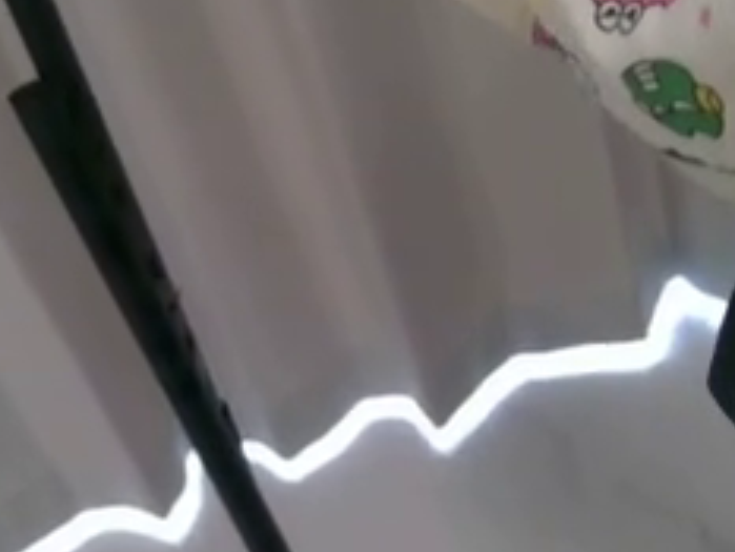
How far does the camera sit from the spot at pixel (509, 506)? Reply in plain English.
The spot at pixel (509, 506) sits about 109.8 cm away.
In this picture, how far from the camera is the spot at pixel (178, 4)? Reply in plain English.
Around 98.6 cm.
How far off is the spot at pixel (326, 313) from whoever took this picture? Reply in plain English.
The depth is 120.6 cm.
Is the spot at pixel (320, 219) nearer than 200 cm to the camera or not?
Yes.
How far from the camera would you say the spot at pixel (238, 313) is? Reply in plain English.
Approximately 116.4 cm.
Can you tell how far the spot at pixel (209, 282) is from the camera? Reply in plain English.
It's roughly 113.9 cm from the lens.
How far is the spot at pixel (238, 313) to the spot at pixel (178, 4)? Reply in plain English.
The distance is about 35.4 cm.
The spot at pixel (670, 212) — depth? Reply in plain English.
Close to 125.8 cm.
